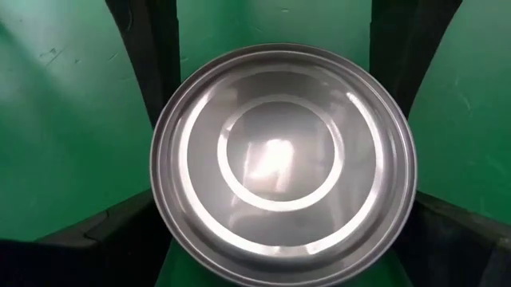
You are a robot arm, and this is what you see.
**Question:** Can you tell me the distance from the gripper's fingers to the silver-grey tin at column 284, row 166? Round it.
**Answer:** roughly 1 inch

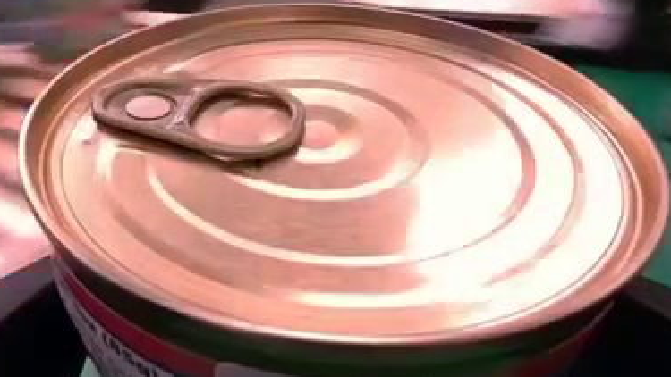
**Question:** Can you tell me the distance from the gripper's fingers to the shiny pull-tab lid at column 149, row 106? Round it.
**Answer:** roughly 2 inches

